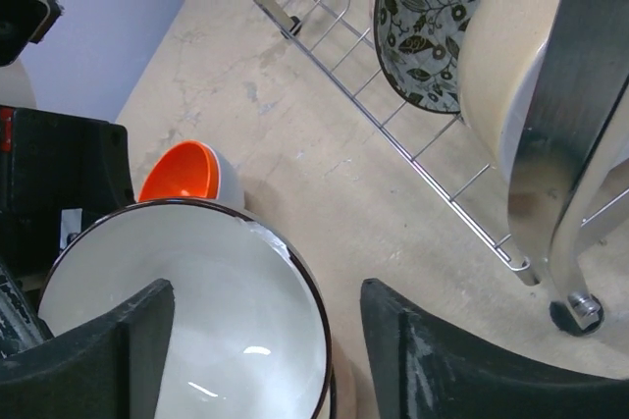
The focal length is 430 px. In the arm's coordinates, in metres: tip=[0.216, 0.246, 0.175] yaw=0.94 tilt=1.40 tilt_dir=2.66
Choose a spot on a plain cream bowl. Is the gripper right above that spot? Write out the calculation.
Plain cream bowl: at (510, 24)
Where the gripper would land: (278, 290)
Offset right in the image ≈ 0.092 m
Offset up in the image ≈ 0.087 m
Image right, in the arm's axes = (cos(yaw), sin(yaw)) = (cos(0.94), sin(0.94)) = (0.590, 0.808)
Image up, in the arm's axes = (-sin(yaw), cos(yaw)) = (-0.808, 0.590)
Move = offset right × image right + offset up × image up = 0.092 × (0.590, 0.808) + 0.087 × (-0.808, 0.590) = (-0.016, 0.126) m
Goal = tip + move = (0.216, 0.246) + (-0.016, 0.126) = (0.200, 0.372) m
Length of the move = √((-0.016)² + 0.126²) = 0.127 m
Lined up (within 0.02 m)? 0.127 ≥ 0.02, so no
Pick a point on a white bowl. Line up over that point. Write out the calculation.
White bowl: at (247, 362)
Where the gripper would land: (278, 290)
Offset right in the image ≈ -0.028 m
Offset up in the image ≈ -0.021 m
Image right, in the arm's axes = (cos(yaw), sin(yaw)) = (cos(0.94), sin(0.94)) = (0.590, 0.808)
Image up, in the arm's axes = (-sin(yaw), cos(yaw)) = (-0.808, 0.590)
Move = offset right × image right + offset up × image up = -0.028 × (0.590, 0.808) + (-0.021) × (-0.808, 0.590) = (0.000, -0.035) m
Goal = tip + move = (0.216, 0.246) + (0.000, -0.035) = (0.216, 0.211) m
Length of the move = √(0.000² + (-0.035)²) = 0.035 m
Lined up before moving (within 0.02 m)? 0.035 ≥ 0.02, so no
